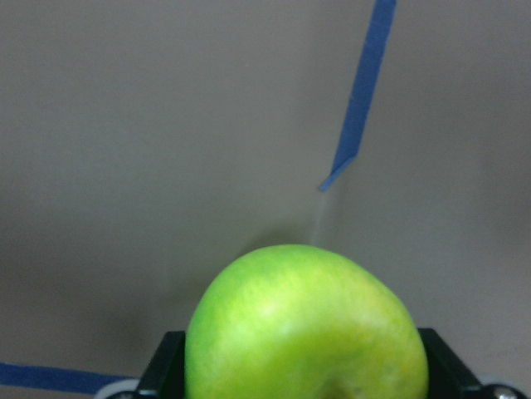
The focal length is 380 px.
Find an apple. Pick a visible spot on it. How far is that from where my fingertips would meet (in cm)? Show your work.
Where the fingertips would meet: pixel (297, 339), depth ≈ 16.0 cm
Apple: pixel (294, 323), depth ≈ 11.0 cm
Forward = object depth - fingertip depth = 11.0 - 16.0 = -5.0 cm
Right of the fingertips ≈ -0.5 cm
Down from the fingertips ≈ -2.2 cm
Straight-line distance = sqrt(forward^2 + right^2 + down^2) = sqrt((-5.0)^2 + (-0.5)^2 + (-2.2)^2) = 5.5 cm
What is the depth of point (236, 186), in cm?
16.4
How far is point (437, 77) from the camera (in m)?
0.173
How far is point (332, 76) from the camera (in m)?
0.165
